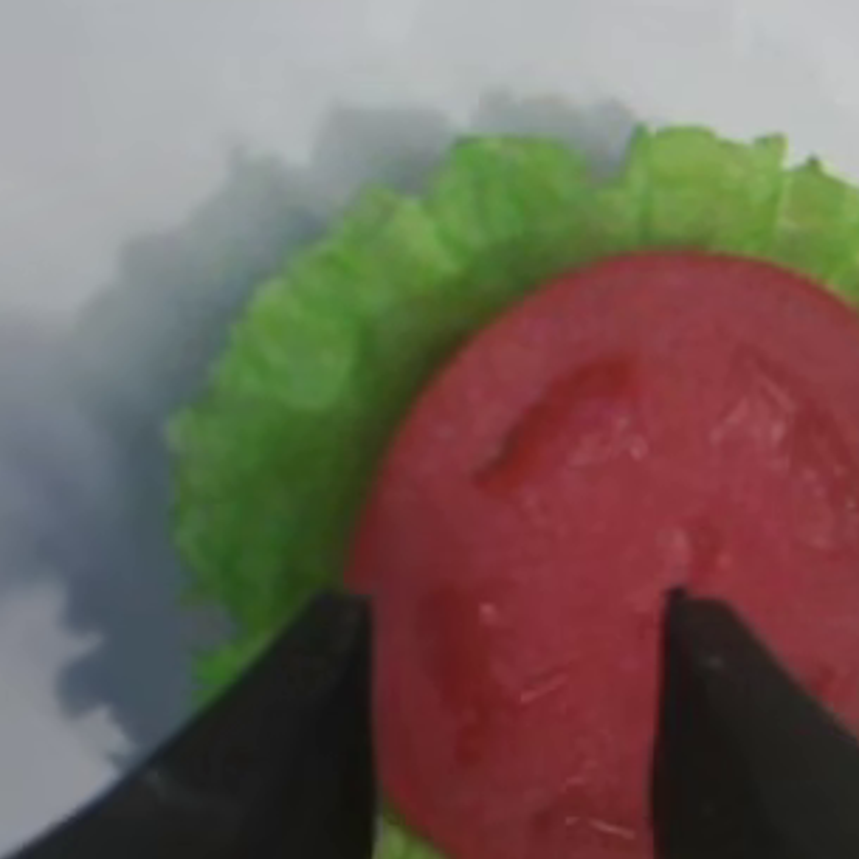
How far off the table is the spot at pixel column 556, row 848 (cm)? 4.2 cm
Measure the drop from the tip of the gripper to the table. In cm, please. 6.7 cm
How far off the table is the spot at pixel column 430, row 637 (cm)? 4.0 cm
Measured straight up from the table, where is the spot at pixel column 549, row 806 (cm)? 4.3 cm
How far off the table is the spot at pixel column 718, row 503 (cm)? 4.3 cm
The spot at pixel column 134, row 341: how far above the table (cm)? 0.0 cm
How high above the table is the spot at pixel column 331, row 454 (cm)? 2.2 cm
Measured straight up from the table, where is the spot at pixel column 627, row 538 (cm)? 4.3 cm
